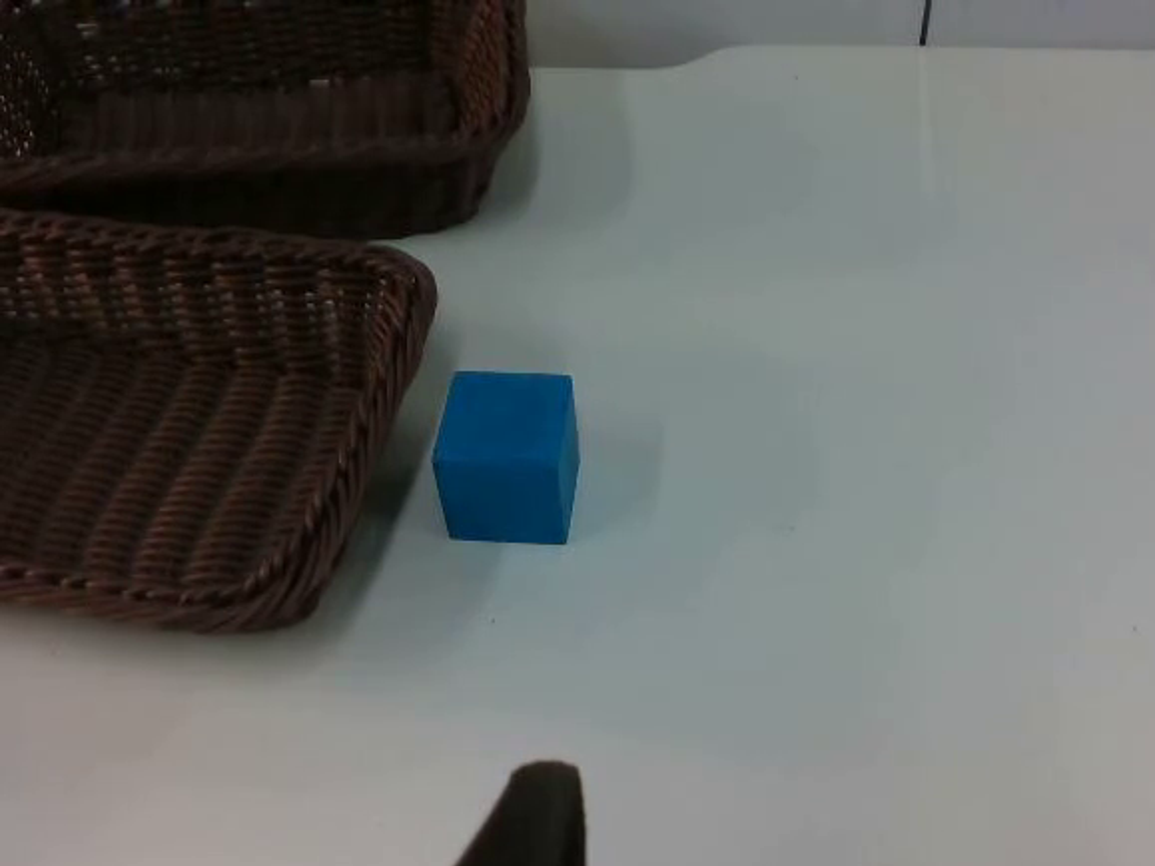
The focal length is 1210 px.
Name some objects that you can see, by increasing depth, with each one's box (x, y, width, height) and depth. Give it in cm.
- blue cube: [433, 371, 145, 174]; 46.2 cm
- brown wicker basket: [0, 212, 435, 419]; 52.9 cm
- brown wicker basket: [0, 0, 529, 237]; 66.6 cm

